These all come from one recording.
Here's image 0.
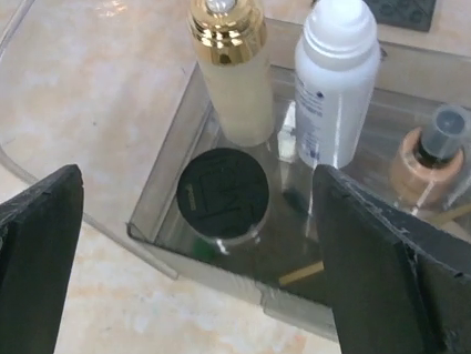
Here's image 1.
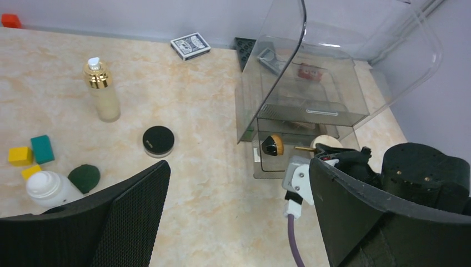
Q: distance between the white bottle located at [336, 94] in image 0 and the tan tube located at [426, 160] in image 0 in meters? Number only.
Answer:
0.08
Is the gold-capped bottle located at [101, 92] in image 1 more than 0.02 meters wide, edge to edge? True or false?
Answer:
true
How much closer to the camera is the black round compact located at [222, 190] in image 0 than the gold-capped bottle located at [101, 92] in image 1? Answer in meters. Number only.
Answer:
0.09
